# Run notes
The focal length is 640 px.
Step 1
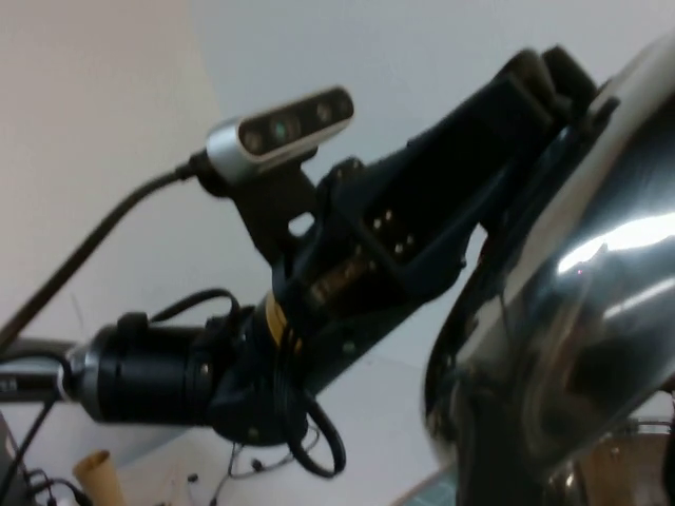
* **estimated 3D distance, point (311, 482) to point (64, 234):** 0.56 meters
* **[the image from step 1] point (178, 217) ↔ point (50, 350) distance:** 0.79 meters
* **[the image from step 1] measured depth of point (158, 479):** 1.15 meters
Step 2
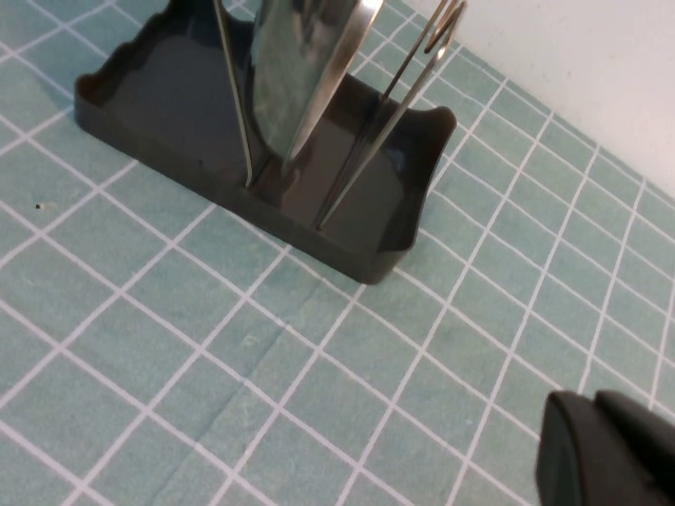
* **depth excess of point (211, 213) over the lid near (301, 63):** 0.10 meters
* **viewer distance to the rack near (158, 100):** 0.39 meters
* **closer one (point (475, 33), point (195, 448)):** Point (195, 448)
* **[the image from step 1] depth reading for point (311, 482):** 0.96 meters
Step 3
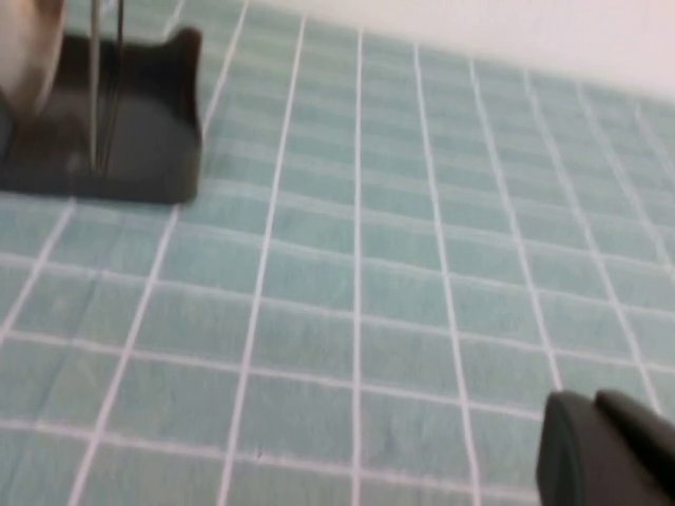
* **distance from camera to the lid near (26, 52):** 0.33 meters
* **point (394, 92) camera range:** 0.48 meters
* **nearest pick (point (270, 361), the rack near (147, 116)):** Point (270, 361)
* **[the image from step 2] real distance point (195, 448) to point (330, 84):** 0.17 meters
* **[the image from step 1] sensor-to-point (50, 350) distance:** 0.38 meters
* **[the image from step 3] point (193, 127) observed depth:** 0.38 meters
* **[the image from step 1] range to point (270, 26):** 1.02 meters
